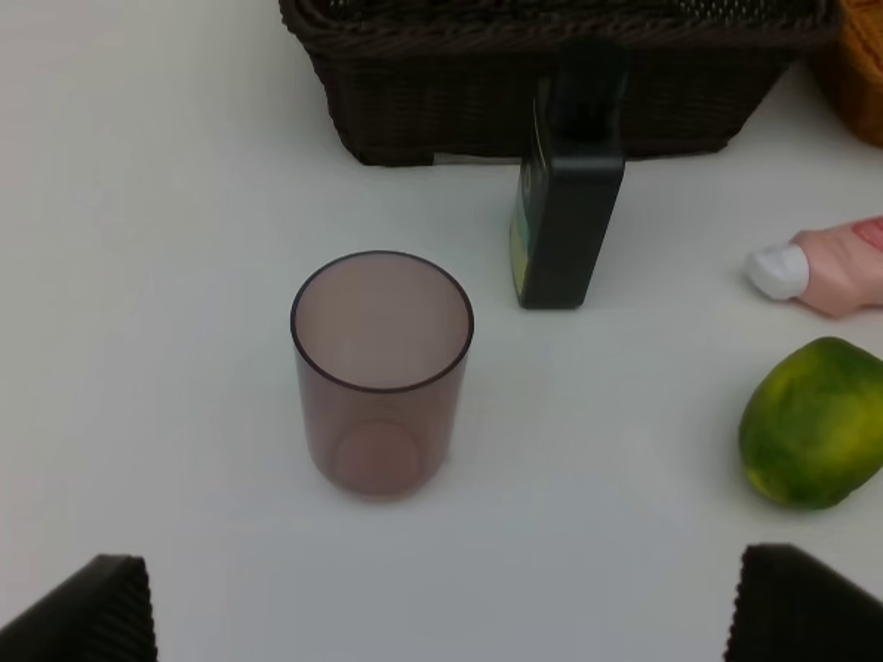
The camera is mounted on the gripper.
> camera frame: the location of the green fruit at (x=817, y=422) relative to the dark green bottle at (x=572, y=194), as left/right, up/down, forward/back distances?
Right by 10.0 centimeters, down by 10.6 centimeters, back by 3.4 centimeters
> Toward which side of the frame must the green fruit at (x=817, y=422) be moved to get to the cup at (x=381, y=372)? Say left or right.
Left
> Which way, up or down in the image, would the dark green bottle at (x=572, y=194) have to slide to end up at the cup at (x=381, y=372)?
Down
